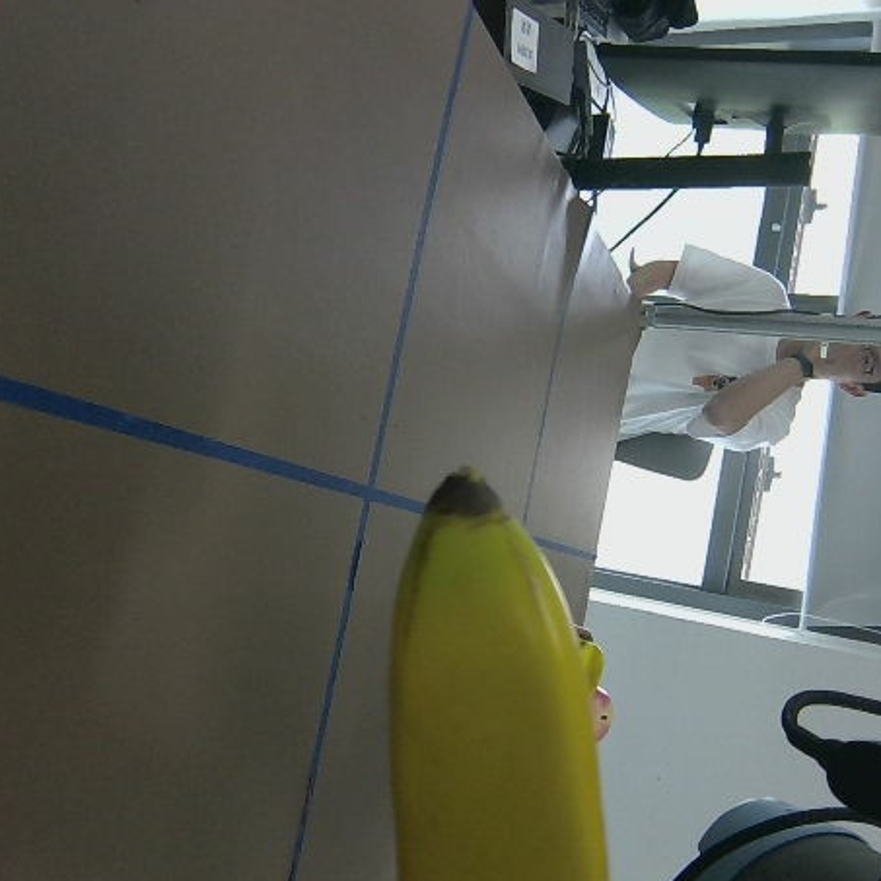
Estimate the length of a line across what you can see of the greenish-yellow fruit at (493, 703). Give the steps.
Real size ≈ 3.0 cm
Opposite edges: (393, 709), (587, 699)
Size in the image = √((587 - 393)² + (709 - 699)²) = 194 px
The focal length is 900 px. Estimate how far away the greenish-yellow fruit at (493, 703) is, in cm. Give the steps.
Depth = focal length × real size / size in the image = 900 × 3.0 / 194 = 13.9 cm
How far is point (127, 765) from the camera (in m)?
0.478
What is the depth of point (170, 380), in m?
0.463
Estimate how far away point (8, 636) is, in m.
0.395
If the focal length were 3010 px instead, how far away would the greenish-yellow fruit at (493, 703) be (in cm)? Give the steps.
Depth = focal length × real size / size in the image = 3010 × 3.0 / 194 = 46.5 cm
